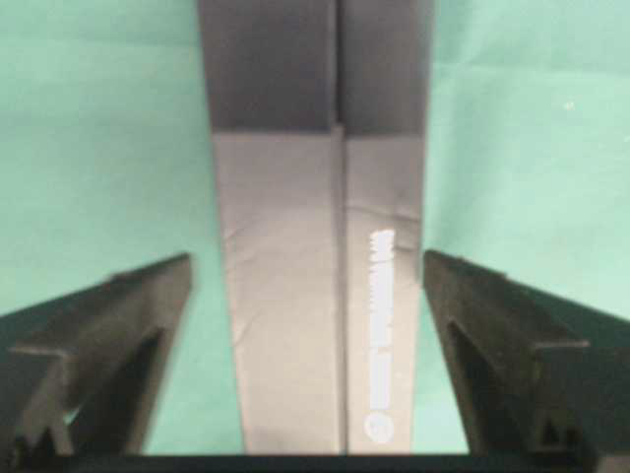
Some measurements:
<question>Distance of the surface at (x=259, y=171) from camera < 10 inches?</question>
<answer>yes</answer>
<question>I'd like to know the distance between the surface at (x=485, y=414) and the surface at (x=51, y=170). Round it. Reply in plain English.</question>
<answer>Straight-line distance, the surface at (x=485, y=414) to the surface at (x=51, y=170): 8 inches.</answer>
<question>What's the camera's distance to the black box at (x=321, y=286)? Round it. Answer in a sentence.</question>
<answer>In camera coordinates, the black box at (x=321, y=286) has a depth of 7 inches.</answer>
